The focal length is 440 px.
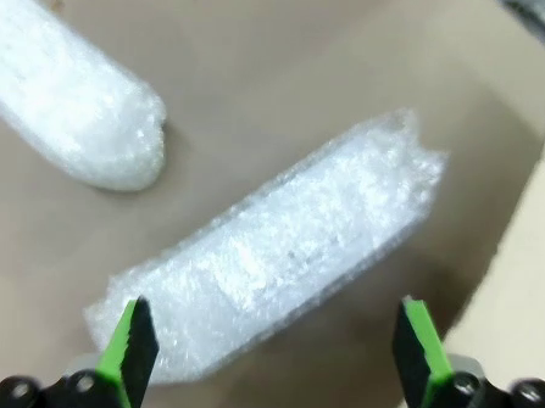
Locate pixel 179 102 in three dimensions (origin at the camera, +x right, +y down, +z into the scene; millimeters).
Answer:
(-57, -62, 263)

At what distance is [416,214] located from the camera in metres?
0.194

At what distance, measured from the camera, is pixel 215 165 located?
10.27 inches

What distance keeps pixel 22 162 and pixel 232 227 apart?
0.508ft

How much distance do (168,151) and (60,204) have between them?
0.241 feet

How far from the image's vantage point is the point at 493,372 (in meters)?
0.143

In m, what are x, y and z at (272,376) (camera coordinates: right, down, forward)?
(0.001, 0.103, 0.250)

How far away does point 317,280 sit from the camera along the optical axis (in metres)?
0.183

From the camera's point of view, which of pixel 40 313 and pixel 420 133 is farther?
pixel 420 133

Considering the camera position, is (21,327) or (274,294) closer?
(274,294)

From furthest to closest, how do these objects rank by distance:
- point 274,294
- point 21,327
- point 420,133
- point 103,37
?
1. point 420,133
2. point 103,37
3. point 21,327
4. point 274,294

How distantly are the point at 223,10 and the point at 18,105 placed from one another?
15.5 cm

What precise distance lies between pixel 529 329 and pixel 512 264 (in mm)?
29

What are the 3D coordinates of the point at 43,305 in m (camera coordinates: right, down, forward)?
(-0.136, 0.062, 0.235)

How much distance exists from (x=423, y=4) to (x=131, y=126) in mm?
240

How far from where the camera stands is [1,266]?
234 millimetres

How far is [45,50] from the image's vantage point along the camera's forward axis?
178mm

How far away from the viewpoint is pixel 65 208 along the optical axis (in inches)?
9.63

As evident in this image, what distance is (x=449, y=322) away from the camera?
270 mm

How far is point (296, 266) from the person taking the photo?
18.1 cm

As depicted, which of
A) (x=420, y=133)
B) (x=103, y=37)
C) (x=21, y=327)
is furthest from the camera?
(x=420, y=133)

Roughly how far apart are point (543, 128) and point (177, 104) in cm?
27.6

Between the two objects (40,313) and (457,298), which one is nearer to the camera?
(40,313)
